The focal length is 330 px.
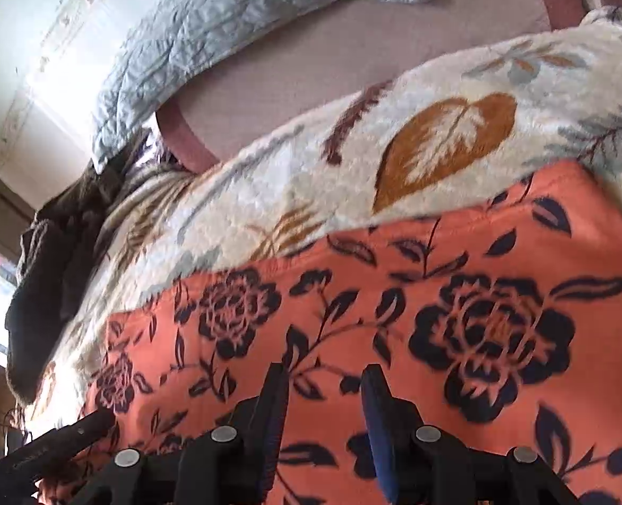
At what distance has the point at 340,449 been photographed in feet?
0.428

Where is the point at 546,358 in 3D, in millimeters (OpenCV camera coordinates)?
(100, 42, 106)

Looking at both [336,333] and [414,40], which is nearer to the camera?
[336,333]

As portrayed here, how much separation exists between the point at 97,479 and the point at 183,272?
321 millimetres

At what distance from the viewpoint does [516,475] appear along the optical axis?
0.052 m

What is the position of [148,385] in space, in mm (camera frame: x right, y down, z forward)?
(-142, 112, 241)

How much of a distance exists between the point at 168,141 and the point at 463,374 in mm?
637

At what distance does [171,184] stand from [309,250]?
47.0cm

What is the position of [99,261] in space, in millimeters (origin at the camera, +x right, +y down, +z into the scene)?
(-435, 7, 570)

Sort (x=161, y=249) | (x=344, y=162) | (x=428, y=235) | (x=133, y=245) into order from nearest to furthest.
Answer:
(x=428, y=235)
(x=344, y=162)
(x=161, y=249)
(x=133, y=245)

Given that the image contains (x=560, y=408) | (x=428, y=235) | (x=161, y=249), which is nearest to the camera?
(x=560, y=408)

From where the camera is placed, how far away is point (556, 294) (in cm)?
11.9

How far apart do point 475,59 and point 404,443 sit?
17.37 inches

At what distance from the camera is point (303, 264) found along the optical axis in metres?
0.221

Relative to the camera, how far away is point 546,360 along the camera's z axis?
0.105 metres

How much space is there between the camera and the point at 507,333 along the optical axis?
12.5cm

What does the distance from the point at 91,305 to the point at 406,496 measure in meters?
0.585

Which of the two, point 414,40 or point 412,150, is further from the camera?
point 414,40

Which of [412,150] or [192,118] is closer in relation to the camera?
[412,150]

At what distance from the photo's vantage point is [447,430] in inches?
4.49

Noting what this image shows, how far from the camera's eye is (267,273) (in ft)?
0.774

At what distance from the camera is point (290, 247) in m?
0.274

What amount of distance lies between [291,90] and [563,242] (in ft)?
1.468
